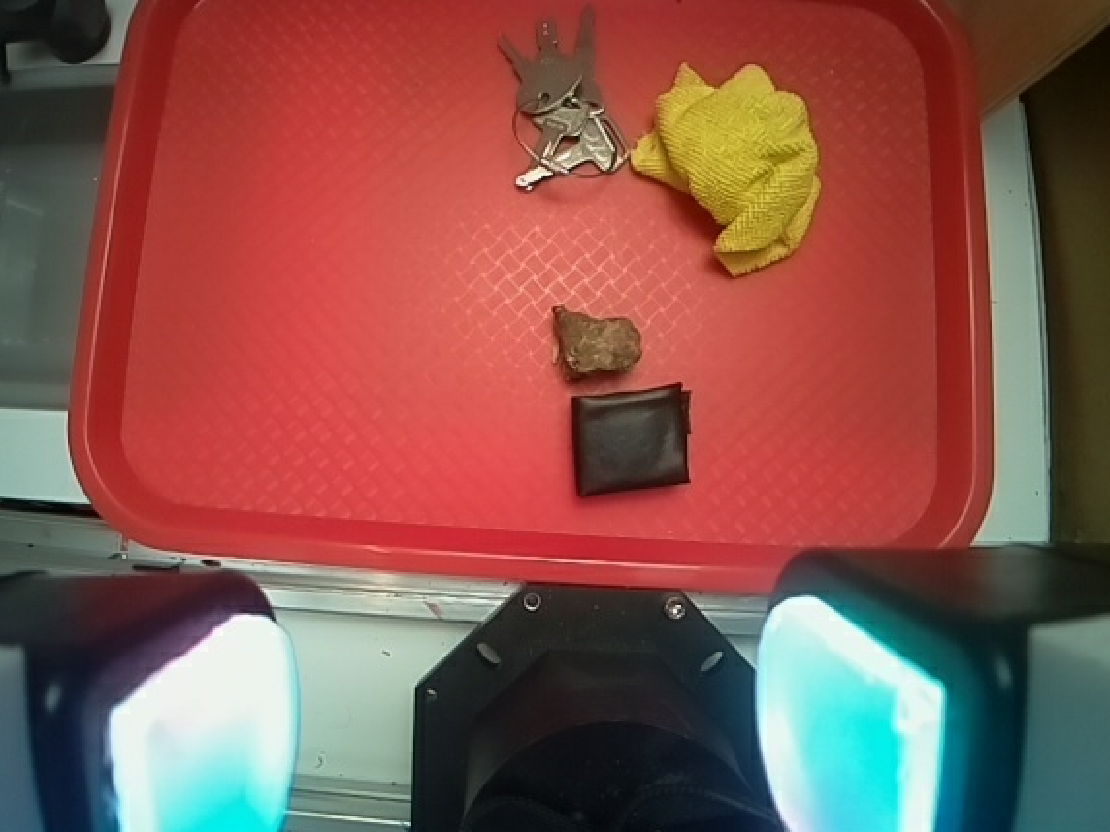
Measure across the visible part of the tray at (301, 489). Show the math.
Real span ≈ 41.4 cm
Edge pixels: (93, 234), (987, 280)
Span in the image = √((987 - 93)² + (280 - 234)²) = 895 px
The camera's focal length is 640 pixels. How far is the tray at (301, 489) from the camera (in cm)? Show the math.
Distance = focal length × real span / span in the image = 640 × 41.4 / 895 = 29.6 cm
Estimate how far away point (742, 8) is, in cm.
30.8
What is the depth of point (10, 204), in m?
0.327
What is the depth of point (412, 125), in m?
0.309
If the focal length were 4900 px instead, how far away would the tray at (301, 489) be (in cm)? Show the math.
Distance = focal length × real span / span in the image = 4900 × 41.4 / 895 = 226.7 cm
